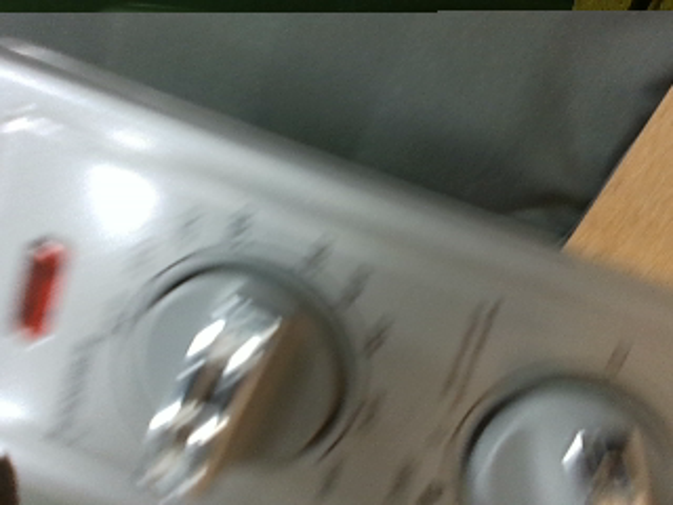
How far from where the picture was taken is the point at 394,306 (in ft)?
0.37

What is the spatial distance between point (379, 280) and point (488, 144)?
0.27 metres

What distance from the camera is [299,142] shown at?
366mm

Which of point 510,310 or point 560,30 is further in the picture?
point 560,30

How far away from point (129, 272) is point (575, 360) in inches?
3.14

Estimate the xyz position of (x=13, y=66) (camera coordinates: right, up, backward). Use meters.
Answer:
(-0.058, 0.032, -0.113)

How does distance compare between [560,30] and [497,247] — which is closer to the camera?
[497,247]

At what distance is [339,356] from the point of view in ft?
0.37

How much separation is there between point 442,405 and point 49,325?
2.85 inches

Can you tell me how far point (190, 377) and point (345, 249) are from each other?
34mm

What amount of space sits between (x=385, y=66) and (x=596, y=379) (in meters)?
0.27

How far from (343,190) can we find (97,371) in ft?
0.18

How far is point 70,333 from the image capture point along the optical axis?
0.385 feet

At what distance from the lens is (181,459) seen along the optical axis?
9.5 centimetres

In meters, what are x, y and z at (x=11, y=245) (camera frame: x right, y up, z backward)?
(-0.060, 0.001, -0.116)

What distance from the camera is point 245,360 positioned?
9.3 centimetres

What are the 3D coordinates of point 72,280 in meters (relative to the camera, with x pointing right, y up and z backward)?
(-0.049, -0.005, -0.116)

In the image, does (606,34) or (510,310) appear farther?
(606,34)

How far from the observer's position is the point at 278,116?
362 millimetres

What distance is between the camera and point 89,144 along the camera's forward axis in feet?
0.37

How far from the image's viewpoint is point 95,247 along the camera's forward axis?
0.375 feet
